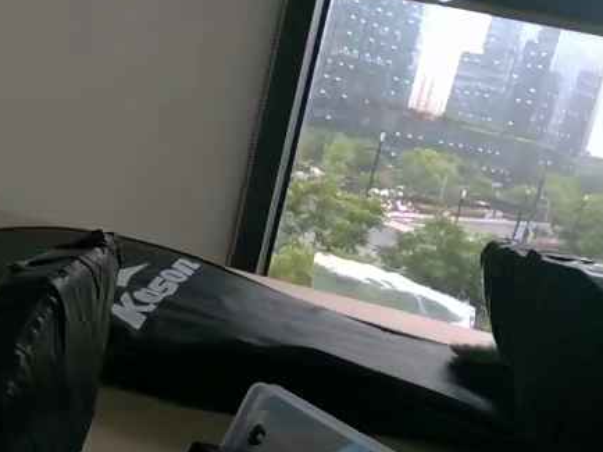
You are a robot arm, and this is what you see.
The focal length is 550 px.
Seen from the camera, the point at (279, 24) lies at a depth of 66 centimeters.
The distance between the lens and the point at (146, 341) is 30 centimeters.
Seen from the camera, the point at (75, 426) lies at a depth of 8 centimeters.
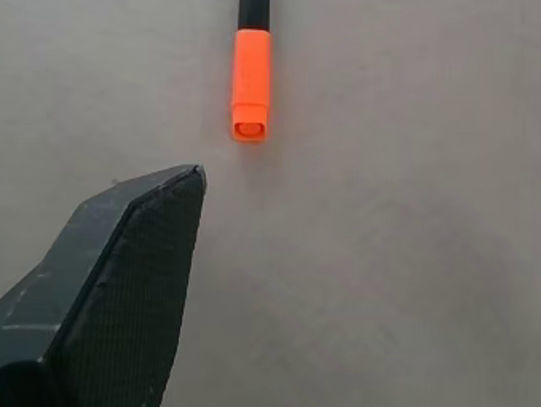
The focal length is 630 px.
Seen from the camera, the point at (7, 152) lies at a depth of 16 centimeters.
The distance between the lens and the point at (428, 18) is 19 centimeters.
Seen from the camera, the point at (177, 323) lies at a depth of 9 centimeters.
